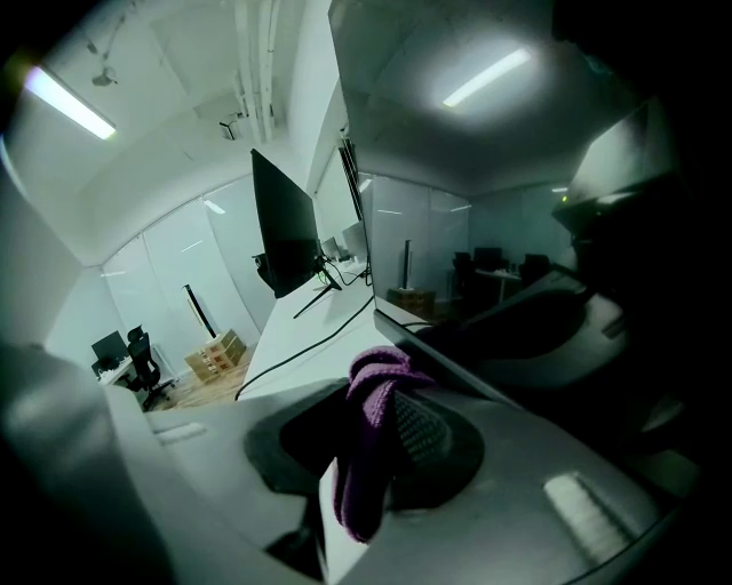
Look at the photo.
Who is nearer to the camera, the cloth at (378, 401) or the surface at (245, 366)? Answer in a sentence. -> Comparing the cloth at (378, 401) with the surface at (245, 366), the nearer to the camera is the cloth at (378, 401).
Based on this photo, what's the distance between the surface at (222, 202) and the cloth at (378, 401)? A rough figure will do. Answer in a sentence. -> The 3D distance between the surface at (222, 202) and the cloth at (378, 401) comes to 11 feet.
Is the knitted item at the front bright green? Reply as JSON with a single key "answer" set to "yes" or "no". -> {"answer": "no"}
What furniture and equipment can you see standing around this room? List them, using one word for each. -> Monitors, desks, chair, boxes
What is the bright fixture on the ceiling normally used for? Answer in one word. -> Lighting
